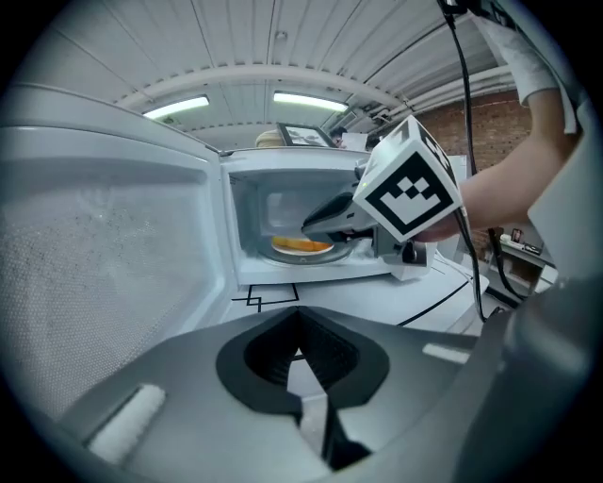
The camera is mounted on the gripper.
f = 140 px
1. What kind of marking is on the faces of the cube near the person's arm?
It has black and white blocky square patterns, like a fiducial marker.
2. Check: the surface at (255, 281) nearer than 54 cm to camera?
Yes.
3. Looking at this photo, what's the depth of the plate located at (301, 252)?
29.9 cm.
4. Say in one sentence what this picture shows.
A hand-held gripper with a marker cube is reaching into an open white microwave that has yellow-orange food inside, seen through a fisheye wrist camera.
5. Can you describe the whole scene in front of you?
A white microwave stands open on a white surface, with its door swung out to the left and some yellow-orange food inside. A person's arm comes in from the right, with a dark gripper carrying a patterned cube reaching toward the microwave. Behind it are a white ceiling with two bright lights and a brick wall.
